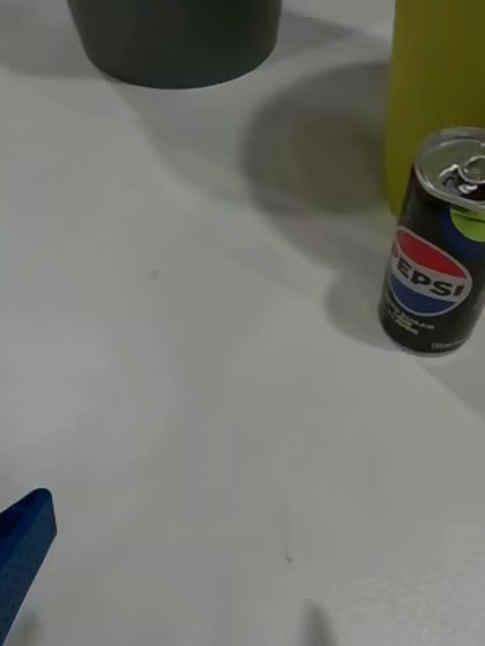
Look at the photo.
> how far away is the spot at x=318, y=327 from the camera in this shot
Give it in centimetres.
approximately 32.4 cm
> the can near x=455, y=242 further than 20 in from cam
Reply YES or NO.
NO
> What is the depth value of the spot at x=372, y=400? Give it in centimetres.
approximately 29.8 cm
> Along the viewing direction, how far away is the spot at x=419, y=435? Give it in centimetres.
approximately 28.6 cm
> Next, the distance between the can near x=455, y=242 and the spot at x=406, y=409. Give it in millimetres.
approximately 88 mm
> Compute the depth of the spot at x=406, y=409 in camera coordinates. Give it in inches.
approximately 11.6 in
